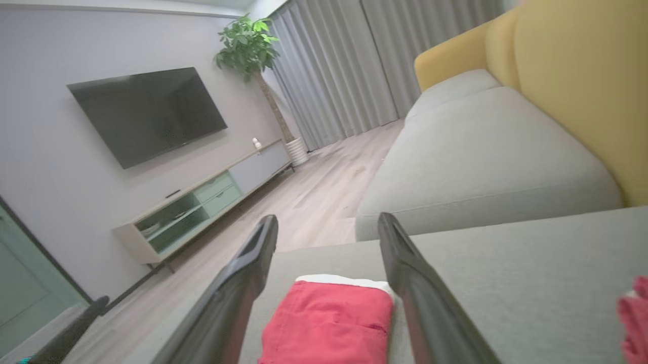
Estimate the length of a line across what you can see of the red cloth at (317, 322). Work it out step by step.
Actual size ≈ 14.6 cm
Opposite edges: (269, 322), (389, 322)
Size in pixels = 389 − 269 = 120 px
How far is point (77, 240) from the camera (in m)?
1.75
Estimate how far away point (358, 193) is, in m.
1.74
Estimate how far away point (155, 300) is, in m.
1.66
